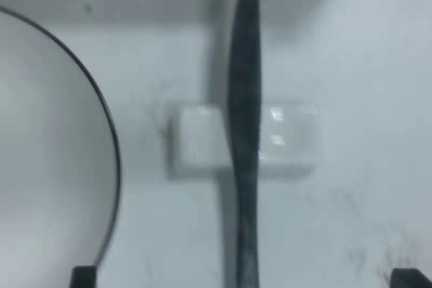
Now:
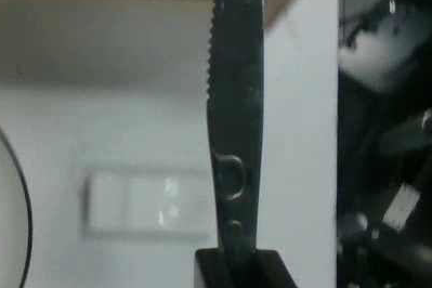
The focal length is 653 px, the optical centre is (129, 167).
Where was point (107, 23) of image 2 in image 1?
out of view
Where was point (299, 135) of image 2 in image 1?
[403, 60]
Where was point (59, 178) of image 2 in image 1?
[141, 118]
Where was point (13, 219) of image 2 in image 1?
[95, 163]
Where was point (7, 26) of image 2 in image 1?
out of view
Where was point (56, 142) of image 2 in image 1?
[136, 79]
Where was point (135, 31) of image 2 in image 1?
out of view
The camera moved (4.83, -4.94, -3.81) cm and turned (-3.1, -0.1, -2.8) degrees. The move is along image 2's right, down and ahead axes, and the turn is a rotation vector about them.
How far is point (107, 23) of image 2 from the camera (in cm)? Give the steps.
Same point in image 1: out of view, so can't triangulate
Depth ≈ 38.2 cm
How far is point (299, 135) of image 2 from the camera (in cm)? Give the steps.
Same point in image 1: (403, 60)
Lens distortion: small
Corrected for the turn = (403, 60) rotated by (3.1, 0.1, 2.8) degrees = (413, 37)
Disparity in x = 413 − 299 = 114 px
Pixels from centre = 413 − 129 = 284 px
Depth = (focal length × move right − pixels from centre × move ahead) / disparity = (653 × 4.83 − 284 × (-3.81)) / 114 = (3153.99 − (-1082.04)) / 114 = 4236.03 / 114 = 37.2 cm
